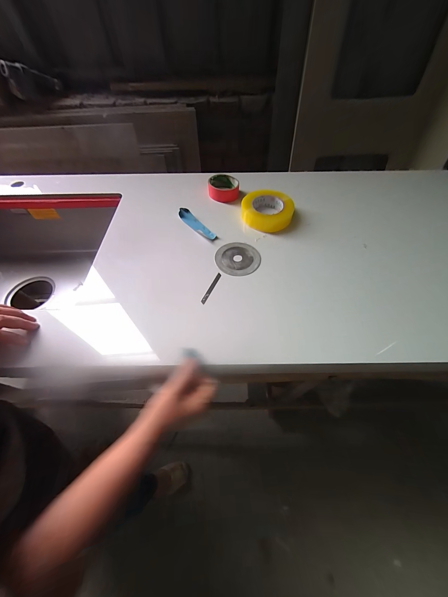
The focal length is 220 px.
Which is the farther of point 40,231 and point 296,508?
point 296,508

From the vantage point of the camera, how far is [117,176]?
0.704m

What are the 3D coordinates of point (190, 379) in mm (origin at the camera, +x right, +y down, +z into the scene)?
(-52, 124, 336)

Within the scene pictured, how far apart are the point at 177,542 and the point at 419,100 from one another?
227.1 cm

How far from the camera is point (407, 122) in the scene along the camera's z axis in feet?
3.810

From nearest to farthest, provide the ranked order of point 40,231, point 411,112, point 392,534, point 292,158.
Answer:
point 40,231 → point 392,534 → point 411,112 → point 292,158

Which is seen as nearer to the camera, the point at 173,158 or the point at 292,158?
the point at 173,158

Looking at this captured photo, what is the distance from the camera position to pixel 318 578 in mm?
737

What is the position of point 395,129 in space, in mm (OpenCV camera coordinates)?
(946, -929, 1207)

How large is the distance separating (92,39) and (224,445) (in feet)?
5.985

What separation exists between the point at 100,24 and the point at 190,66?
0.380 m

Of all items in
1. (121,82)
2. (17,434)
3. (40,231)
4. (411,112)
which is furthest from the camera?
(411,112)

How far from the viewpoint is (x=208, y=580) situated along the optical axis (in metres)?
0.798

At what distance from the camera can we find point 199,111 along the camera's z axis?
0.910 m

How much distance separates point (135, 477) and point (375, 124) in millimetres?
2088

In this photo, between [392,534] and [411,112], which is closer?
[392,534]

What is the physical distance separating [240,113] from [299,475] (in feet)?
5.207

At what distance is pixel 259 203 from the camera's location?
579 millimetres

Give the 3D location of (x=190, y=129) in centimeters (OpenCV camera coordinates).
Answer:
(-13.8, -69.1, 89.4)

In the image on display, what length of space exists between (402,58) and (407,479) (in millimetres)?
1872

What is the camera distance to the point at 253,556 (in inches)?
32.05

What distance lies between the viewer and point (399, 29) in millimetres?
962

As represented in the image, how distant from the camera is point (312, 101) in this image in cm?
127.4
